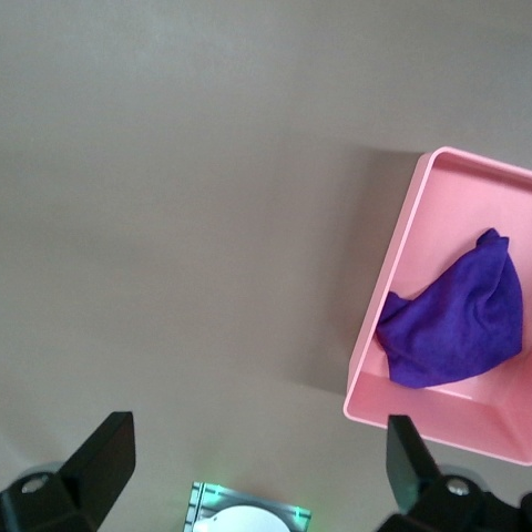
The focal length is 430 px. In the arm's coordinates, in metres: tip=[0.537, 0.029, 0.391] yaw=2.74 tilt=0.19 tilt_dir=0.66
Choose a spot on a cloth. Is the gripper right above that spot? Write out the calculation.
Cloth: at (452, 333)
Going straight down, the gripper lands at: (312, 226)
Offset right in the picture ≈ 0.179 m
Offset up in the picture ≈ -0.132 m
Picture right, in the arm's axes = (cos(yaw), sin(yaw)) = (cos(2.74), sin(2.74)) = (-0.920, 0.391)
Picture up, in the arm's axes = (-sin(yaw), cos(yaw)) = (-0.391, -0.920)
Move = offset right × picture right + offset up × picture up = 0.179 × (-0.920, 0.391) + (-0.132) × (-0.391, -0.920) = (-0.113, 0.191) m
New position = tip + move = (0.537, 0.029) + (-0.113, 0.191) = (0.424, 0.220) m
Length of the move = √((-0.113)² + 0.191²) = 0.222 m
Lined up (within 0.02 m)? 0.222 ≥ 0.02, so no
